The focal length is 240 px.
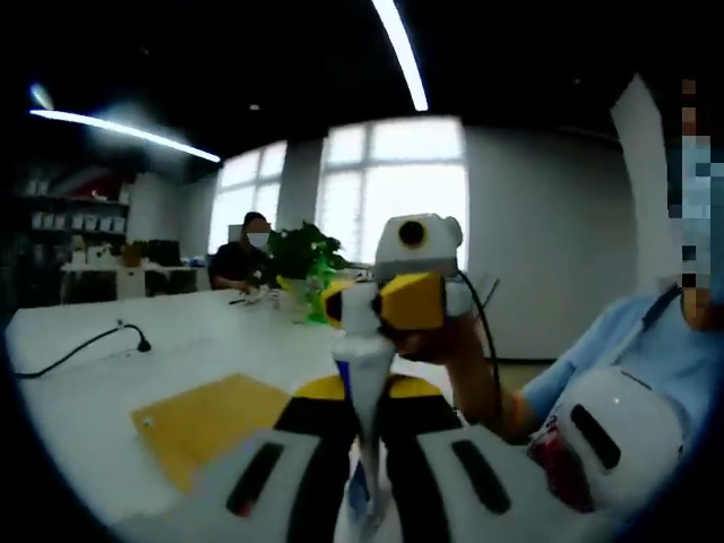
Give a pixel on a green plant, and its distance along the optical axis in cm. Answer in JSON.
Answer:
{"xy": [303, 255], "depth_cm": 90.2}

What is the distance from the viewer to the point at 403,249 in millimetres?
207

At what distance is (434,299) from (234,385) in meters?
0.321

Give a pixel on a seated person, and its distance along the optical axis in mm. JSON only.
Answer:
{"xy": [243, 255], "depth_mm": 1451}

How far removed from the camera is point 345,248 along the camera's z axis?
268.3 cm

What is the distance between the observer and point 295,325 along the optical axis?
710mm

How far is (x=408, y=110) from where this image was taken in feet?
7.786

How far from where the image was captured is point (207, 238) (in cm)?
358.4

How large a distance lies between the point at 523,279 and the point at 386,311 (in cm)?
246.4

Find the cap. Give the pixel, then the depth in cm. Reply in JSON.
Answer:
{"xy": [361, 308], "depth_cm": 8.7}

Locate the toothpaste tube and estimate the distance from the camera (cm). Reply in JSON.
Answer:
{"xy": [362, 385], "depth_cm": 8.3}

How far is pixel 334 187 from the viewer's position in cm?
273.4

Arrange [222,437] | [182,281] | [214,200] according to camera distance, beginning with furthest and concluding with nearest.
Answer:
[214,200]
[182,281]
[222,437]

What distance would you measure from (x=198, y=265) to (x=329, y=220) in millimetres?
2069

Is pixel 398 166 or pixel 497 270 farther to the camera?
pixel 398 166

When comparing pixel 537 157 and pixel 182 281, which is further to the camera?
pixel 182 281

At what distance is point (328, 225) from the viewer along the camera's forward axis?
2.762 m

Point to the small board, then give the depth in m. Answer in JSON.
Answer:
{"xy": [215, 424], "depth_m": 0.178}

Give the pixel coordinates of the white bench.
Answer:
[102, 385]

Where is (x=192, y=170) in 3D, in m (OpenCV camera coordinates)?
(-3.915, -2.206, 3.846)

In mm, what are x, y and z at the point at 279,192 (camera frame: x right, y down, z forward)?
(-1216, -1049, 2972)

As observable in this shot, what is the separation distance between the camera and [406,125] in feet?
7.880

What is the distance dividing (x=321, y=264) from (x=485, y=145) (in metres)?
2.356
